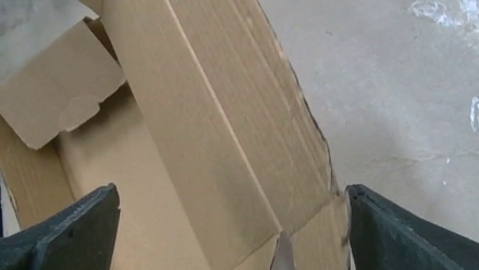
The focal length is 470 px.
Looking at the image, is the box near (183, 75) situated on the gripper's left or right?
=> Left
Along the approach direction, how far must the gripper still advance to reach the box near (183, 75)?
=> 0.066m
